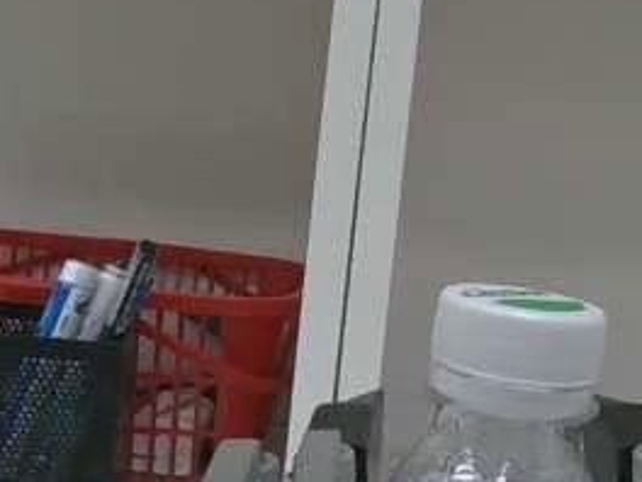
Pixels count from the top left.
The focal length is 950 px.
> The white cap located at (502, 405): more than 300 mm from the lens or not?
no
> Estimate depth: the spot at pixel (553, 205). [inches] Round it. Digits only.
26
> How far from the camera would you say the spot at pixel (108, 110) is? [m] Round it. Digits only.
0.66
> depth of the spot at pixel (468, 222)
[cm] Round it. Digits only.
66
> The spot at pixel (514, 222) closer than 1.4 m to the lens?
yes
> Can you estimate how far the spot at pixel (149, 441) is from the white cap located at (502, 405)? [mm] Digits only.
364
